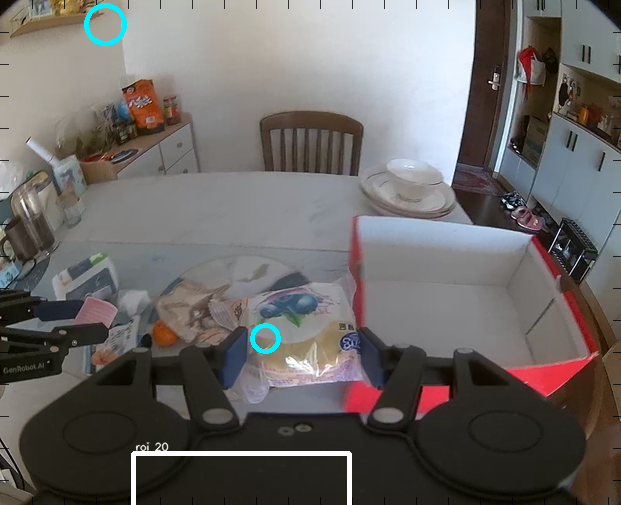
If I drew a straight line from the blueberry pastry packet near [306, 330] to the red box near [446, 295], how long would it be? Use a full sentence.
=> Measured in 3D, the distance from the blueberry pastry packet near [306, 330] to the red box near [446, 295] is 0.329 m.
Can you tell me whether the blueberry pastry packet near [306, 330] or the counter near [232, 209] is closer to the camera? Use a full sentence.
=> Of the blueberry pastry packet near [306, 330] and the counter near [232, 209], the lower depth value goes to the blueberry pastry packet.
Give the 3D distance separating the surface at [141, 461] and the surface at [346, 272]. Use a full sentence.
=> A string stretched from the surface at [141, 461] to the surface at [346, 272] would measure 0.404 m.
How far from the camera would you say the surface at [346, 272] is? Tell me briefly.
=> The surface at [346, 272] sits 0.430 m from the camera.
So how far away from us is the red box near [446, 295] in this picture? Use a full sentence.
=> The range from the camera to the red box near [446, 295] is 0.387 m.
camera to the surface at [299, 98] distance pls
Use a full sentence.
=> The z-distance from the camera to the surface at [299, 98] is 1.114 m.
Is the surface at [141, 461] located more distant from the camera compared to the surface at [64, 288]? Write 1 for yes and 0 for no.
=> 0
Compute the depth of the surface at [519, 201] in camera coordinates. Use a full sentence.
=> In camera coordinates, the surface at [519, 201] has a depth of 1.995 m.
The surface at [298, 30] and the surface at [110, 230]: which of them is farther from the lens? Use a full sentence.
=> Between the surface at [110, 230] and the surface at [298, 30], the one that lies farther from the camera is the surface at [298, 30].
